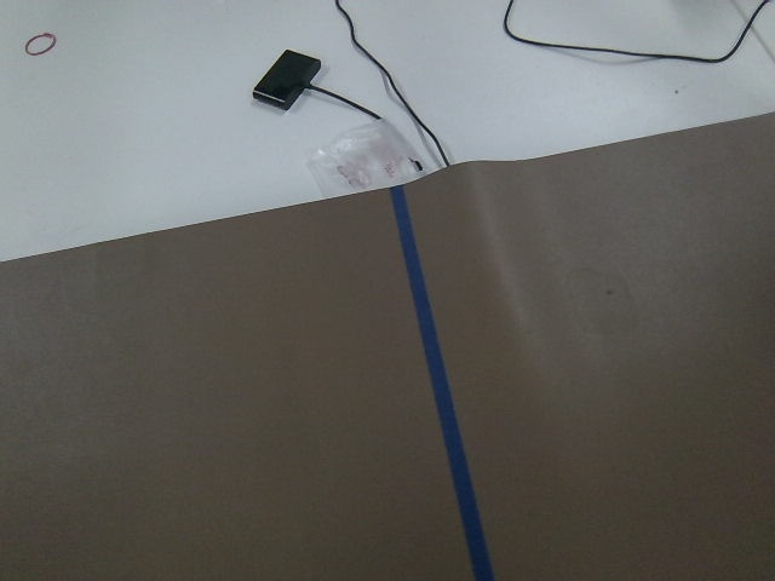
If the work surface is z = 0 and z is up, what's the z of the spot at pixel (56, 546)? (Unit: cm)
9.1

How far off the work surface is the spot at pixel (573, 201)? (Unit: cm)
10.0

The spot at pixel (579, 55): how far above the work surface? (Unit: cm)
0.0

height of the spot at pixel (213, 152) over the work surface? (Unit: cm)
0.0

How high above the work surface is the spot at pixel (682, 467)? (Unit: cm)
9.8

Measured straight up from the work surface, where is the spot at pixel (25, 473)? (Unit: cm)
9.3

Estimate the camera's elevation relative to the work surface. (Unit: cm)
43.8

